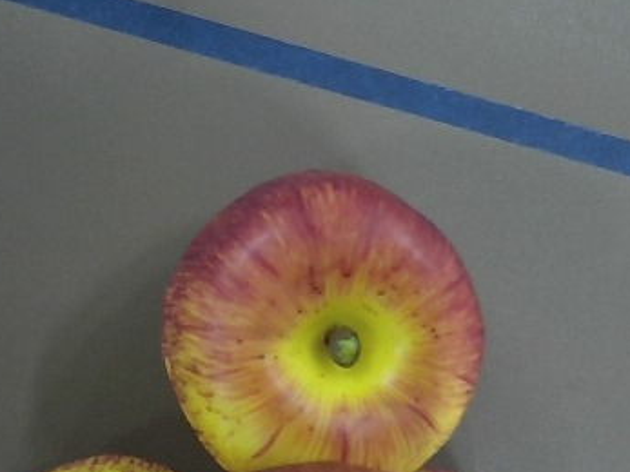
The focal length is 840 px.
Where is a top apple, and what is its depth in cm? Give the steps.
Location: (325, 338)
Opposite edges: (165, 324), (481, 320)
Apparent size = sqrt((481 - 165)**2 + (324 - 320)**2) = 316 px
Actual size ~ 6.8 cm
Depth = focal length * actual size / apparent size = 840 * 6.8 / 316 = 18.1 cm
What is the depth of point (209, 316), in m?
0.174
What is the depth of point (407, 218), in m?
0.179
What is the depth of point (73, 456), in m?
0.225
